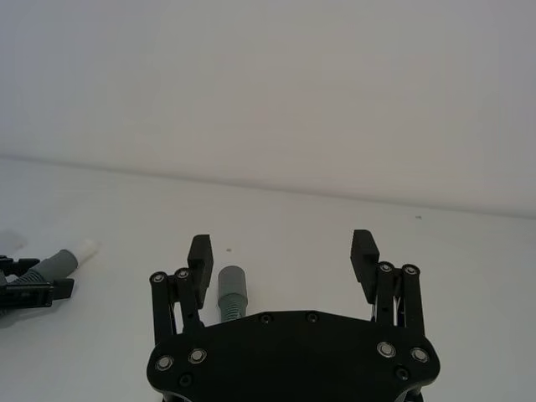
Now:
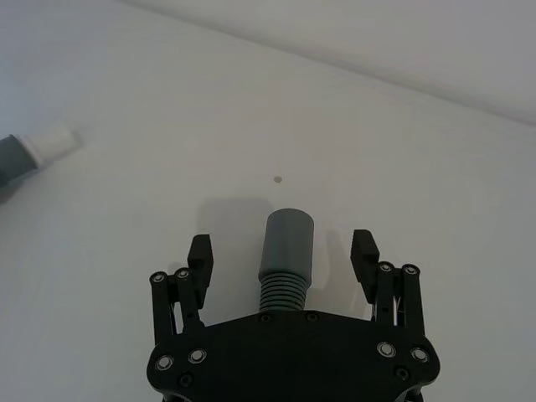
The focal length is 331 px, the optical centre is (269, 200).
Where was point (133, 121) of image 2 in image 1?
[128, 233]
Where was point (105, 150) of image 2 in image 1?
[114, 251]
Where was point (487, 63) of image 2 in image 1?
[329, 172]
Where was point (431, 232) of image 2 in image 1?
[315, 261]
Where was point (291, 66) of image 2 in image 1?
[222, 189]
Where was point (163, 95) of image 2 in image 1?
[144, 215]
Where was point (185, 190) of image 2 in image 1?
[170, 264]
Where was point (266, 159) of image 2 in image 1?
[216, 241]
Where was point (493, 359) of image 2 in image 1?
[353, 313]
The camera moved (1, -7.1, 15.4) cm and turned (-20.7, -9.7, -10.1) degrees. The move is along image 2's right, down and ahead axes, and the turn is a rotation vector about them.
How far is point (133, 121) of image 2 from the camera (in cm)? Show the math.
In image 1: (128, 233)
Lens distortion: small
Without the rotation = (128, 233) rotated by (20.7, 9.7, 10.1) degrees = (193, 93)
Parallax in x = 193 - 133 = 60 px
Pixels from centre = 193 - 269 = -76 px
Depth = (focal length * move right - pixels from centre * move ahead) / parallax = (331 * 1 - (-76) * 15.4) / 60 = (331 - (-1170.4)) / 60 = 1501.4 / 60 = 25.0 cm
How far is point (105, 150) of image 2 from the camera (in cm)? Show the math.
In image 1: (114, 251)
Lens distortion: small
Without the rotation = (114, 251) rotated by (20.7, 9.7, 10.1) degrees = (180, 109)
Parallax in x = 180 - 105 = 75 px
Pixels from centre = 180 - 269 = -89 px
Depth = (focal length * move right - pixels from centre * move ahead) / parallax = (331 * 1 - (-89) * 15.4) / 75 = (331 - (-1370.6)) / 75 = 1701.6 / 75 = 22.7 cm
